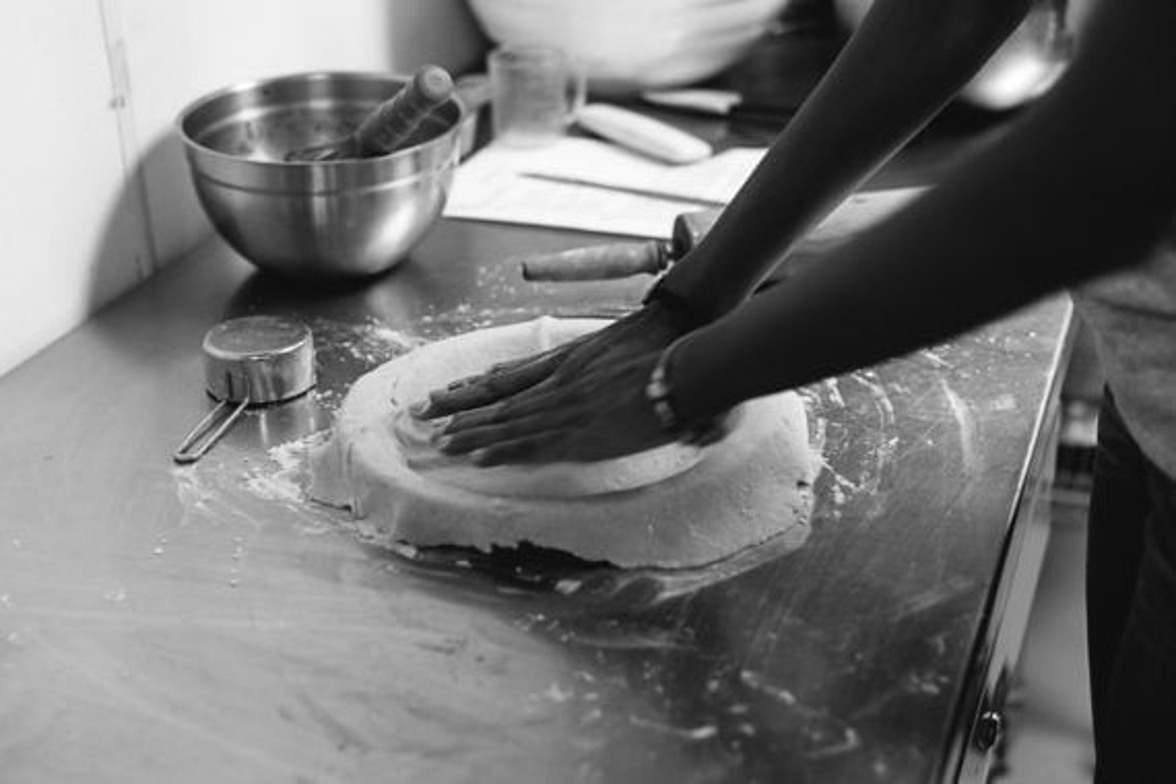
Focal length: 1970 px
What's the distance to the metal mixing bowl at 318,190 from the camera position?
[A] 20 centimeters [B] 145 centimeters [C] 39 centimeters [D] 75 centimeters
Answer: B
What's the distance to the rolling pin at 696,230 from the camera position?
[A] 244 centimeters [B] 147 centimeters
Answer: B
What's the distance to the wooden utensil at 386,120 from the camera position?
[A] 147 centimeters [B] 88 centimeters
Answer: A
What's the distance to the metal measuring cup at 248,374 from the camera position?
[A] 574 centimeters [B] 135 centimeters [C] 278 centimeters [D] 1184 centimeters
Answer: B
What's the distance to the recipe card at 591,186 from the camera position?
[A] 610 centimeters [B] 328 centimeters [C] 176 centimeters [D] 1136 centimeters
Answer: C
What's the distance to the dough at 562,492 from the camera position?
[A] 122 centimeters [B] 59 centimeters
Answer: A
